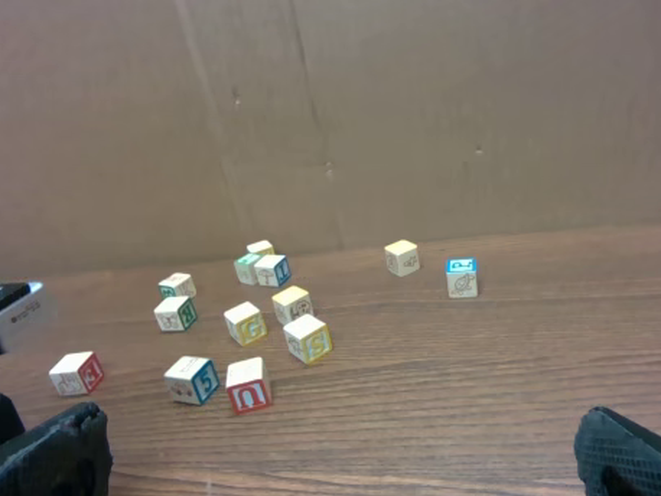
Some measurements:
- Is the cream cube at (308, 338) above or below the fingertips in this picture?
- In the picture, the cream cube at (308, 338) is above the fingertips.
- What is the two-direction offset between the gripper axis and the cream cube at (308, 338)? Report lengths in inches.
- To center the cream cube at (308, 338) on the tool axis, the gripper moves 1.7 in to the left and 6.7 in down.
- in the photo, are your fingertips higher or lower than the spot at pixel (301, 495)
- In the photo, the fingertips appear higher than the spot at pixel (301, 495).
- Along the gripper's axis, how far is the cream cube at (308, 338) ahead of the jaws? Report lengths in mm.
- The cream cube at (308, 338): 283 mm.
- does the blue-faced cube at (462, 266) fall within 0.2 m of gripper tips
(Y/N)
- N
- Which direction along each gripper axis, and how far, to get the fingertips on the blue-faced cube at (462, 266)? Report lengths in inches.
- It's 4.3 in to the right, 5.4 in down and 14.4 in forward in the gripper's frame.
